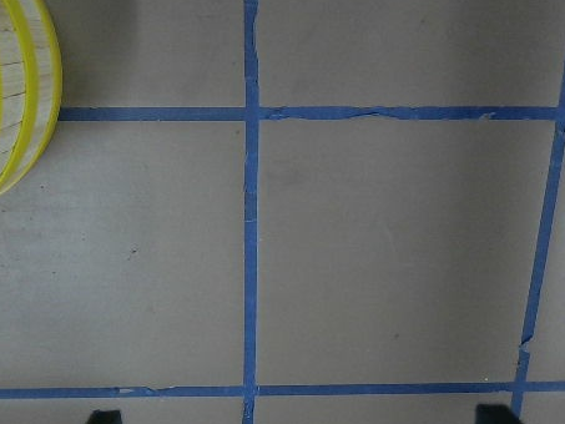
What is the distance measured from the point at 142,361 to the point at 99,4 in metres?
0.283

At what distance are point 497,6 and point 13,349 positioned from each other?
46.0 cm

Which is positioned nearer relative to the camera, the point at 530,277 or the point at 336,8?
the point at 336,8

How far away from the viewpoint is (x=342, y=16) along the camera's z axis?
41.1 centimetres

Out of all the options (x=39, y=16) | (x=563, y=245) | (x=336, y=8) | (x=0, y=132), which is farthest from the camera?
(x=563, y=245)

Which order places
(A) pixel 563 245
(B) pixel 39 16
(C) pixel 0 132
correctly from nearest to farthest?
(C) pixel 0 132 < (B) pixel 39 16 < (A) pixel 563 245

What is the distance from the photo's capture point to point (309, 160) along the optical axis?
44.0 cm

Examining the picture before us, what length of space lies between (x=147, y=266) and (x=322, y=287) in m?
0.142

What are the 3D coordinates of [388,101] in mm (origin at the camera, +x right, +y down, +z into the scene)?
(78, -82, 431)

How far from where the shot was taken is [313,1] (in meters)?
0.406

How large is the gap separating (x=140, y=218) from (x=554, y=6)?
13.46 inches

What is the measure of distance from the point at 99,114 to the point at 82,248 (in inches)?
4.23

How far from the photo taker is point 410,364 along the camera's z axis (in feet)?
1.635

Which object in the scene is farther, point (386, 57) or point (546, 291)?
point (546, 291)

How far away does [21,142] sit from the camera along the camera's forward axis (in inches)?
13.47

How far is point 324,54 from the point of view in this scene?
417mm

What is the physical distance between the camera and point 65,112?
416 millimetres

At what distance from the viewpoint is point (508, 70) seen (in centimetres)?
43.1

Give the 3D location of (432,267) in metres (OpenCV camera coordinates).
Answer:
(0.121, 0.045, 0.473)

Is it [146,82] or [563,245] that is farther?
[563,245]

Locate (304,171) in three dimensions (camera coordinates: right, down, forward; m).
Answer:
(0.017, -0.031, 0.442)

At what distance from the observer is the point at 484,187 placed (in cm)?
45.6

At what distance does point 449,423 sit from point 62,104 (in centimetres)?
42.0
